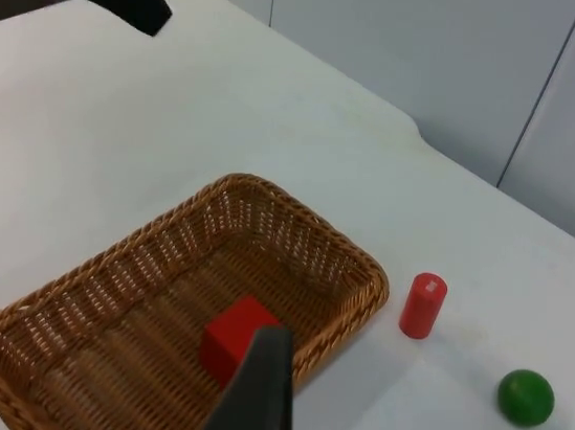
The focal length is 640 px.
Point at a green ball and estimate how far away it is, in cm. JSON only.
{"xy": [527, 397], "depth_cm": 51.2}
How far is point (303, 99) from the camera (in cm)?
83.6
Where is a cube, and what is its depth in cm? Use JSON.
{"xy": [238, 337], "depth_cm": 48.2}
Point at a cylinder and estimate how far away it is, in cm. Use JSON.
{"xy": [422, 306], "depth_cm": 55.0}
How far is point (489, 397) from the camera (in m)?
0.548
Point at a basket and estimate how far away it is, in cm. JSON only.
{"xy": [70, 294], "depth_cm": 50.6}
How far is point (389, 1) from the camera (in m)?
0.789
